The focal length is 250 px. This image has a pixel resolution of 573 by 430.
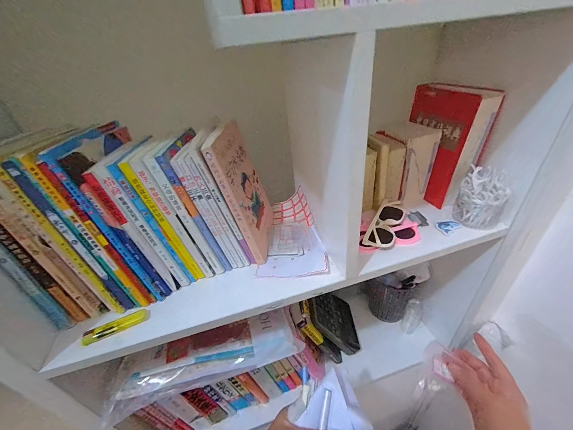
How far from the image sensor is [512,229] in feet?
1.453

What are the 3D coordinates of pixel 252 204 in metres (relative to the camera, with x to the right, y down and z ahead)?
(-0.058, -0.018, 0.429)

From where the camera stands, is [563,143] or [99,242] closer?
[99,242]

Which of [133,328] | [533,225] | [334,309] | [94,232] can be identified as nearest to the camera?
[94,232]

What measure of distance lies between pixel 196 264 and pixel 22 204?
8.28 inches

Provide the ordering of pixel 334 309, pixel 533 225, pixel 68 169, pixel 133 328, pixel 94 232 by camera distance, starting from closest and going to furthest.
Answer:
pixel 68 169 < pixel 94 232 < pixel 133 328 < pixel 533 225 < pixel 334 309

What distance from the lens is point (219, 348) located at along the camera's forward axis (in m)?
0.443

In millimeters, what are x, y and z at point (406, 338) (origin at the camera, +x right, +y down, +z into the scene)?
(342, 352, 712)

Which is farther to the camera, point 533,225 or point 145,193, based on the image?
point 533,225

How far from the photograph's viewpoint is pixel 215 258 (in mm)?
403

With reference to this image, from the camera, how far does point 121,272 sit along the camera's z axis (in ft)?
1.112

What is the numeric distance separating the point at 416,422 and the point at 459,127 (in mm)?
1017

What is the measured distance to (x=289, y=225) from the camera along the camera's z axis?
1.647 feet

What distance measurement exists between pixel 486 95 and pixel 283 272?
16.86 inches

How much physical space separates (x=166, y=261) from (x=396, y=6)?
1.412ft

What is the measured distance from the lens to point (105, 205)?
304 millimetres

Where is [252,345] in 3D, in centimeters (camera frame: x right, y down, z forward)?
(-6.1, 23.5, 45.0)

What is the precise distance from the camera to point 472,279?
1.786 feet

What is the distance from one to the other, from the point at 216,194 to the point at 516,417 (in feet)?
1.528

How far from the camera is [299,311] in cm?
56.3

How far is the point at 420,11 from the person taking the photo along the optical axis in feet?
0.903

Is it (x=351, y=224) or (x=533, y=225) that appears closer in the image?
(x=351, y=224)
